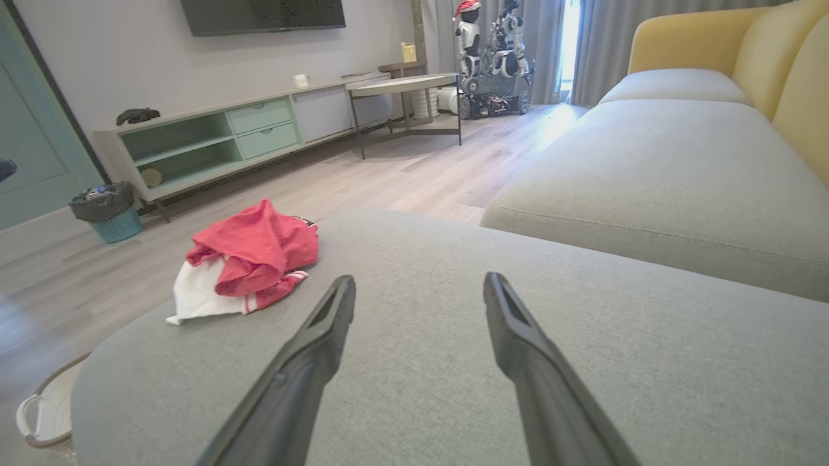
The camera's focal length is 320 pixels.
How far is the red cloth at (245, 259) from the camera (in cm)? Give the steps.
True size ≈ 13.0 cm
Edges: (215, 288), (293, 217)
Apparent size = √((293 - 215)² + (288 - 217)²) = 105 px
Depth = focal length · true size / apparent size = 320 · 13.0 / 105 = 39.6 cm
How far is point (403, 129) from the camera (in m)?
3.041
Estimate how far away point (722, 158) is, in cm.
60.8
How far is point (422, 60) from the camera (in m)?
2.965
